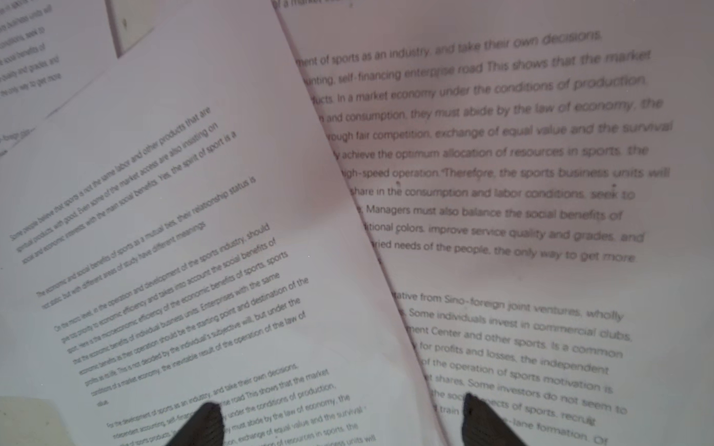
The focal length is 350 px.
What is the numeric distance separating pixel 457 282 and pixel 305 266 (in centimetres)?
6.0

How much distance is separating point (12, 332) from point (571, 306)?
0.29 metres

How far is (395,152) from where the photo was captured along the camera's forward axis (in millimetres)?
126

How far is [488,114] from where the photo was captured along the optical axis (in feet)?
0.39

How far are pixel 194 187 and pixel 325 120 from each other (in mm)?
65

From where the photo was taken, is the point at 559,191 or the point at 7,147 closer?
the point at 559,191

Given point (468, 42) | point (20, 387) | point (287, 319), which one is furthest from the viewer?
point (20, 387)

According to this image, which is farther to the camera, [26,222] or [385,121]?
[26,222]

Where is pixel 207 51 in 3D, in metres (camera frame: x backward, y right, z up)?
(-0.134, -0.059, 0.063)

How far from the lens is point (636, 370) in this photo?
12.3cm

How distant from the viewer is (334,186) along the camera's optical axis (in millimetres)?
132

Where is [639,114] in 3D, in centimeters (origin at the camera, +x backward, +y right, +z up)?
(-10.9, 8.5, 3.1)

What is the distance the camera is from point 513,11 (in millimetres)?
110

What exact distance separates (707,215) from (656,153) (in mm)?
23

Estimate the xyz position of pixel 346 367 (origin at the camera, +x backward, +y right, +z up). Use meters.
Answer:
(-0.147, -0.005, -0.058)

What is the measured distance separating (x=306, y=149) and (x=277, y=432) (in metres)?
0.12

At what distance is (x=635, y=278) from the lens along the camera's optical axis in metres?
0.12

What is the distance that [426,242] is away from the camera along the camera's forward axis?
13.0cm

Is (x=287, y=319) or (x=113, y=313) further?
(x=113, y=313)

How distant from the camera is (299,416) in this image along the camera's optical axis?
0.16m

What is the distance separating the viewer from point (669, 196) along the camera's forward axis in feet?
0.36

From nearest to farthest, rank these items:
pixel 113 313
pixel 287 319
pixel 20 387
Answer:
pixel 287 319 → pixel 113 313 → pixel 20 387
